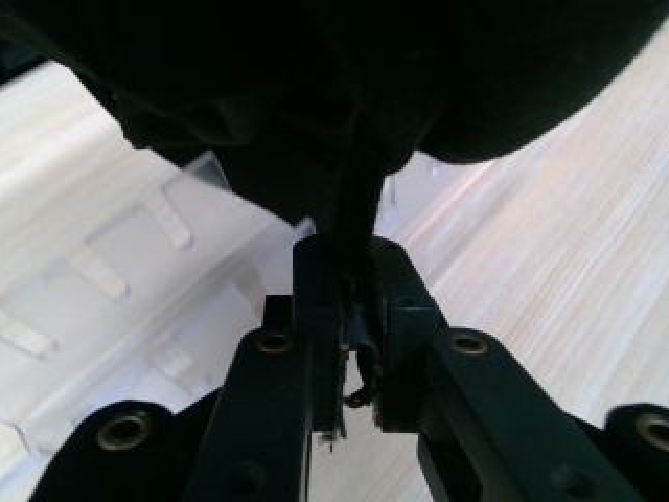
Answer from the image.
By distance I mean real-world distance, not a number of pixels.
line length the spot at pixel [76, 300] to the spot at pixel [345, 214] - 6 inches.
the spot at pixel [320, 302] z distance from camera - 3 inches.
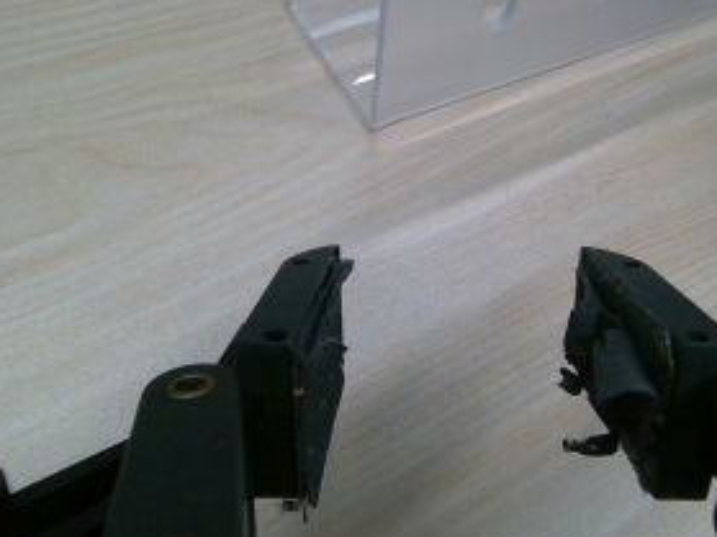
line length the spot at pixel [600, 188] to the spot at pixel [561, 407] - 3 inches.
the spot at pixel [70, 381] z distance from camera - 5 inches.
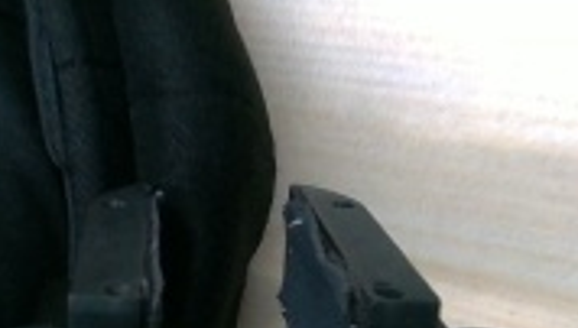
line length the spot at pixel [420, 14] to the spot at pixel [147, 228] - 3 inches.
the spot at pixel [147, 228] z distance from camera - 3 inches.
